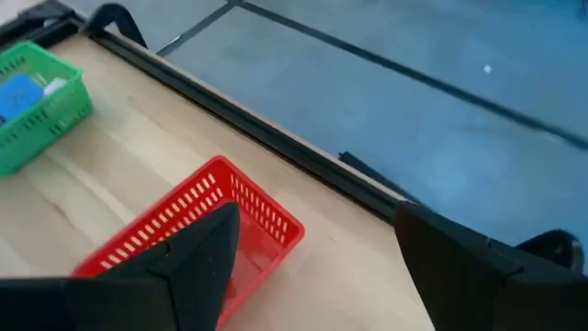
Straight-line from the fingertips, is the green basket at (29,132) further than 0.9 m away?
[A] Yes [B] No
B
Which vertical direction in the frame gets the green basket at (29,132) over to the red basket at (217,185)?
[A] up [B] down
B
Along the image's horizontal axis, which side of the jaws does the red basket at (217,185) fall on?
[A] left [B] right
A
